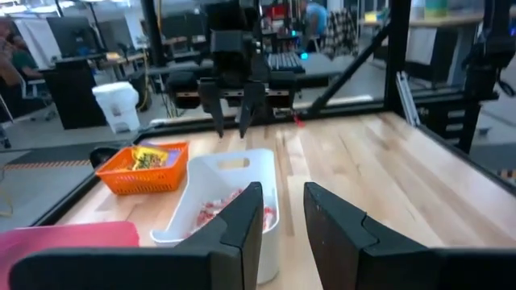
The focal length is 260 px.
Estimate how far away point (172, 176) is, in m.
0.472
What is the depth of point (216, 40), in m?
0.348
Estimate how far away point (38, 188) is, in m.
2.353
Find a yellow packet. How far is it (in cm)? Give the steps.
Location: (151, 157)
Edges: (134, 157), (167, 157)
Apparent span = 167 - 134 = 33 px
Real span ≈ 6.1 cm
Depth = focal length × real span / apparent span = 260 × 6.1 / 33 = 48.1 cm
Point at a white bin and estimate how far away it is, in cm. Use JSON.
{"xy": [214, 181], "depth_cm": 44.4}
